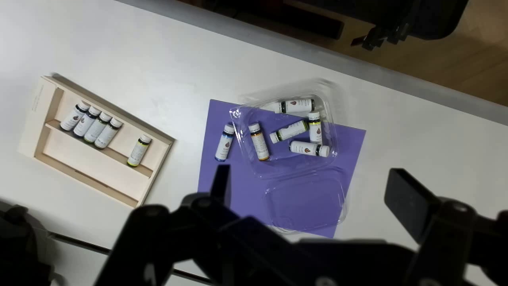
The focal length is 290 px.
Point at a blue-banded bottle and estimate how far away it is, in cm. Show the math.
Pixel: (225, 143)
Opposite edges: (219, 160), (231, 124)
Size in pixels = sqrt((231 - 219)^2 + (160 - 124)^2) = 38 px
Real size: about 8.1 cm
Distance from the camera = focal length * real size / size in pixels = 290 * 8.1 / 38 = 61.8 cm
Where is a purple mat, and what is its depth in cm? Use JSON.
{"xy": [246, 194], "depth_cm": 65.2}
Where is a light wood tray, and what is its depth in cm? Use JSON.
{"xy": [89, 183], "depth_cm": 65.4}
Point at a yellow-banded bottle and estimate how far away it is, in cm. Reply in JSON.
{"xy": [138, 151], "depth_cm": 61.6}
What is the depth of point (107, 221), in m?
0.696
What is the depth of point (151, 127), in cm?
62.5
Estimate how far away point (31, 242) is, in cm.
68.0
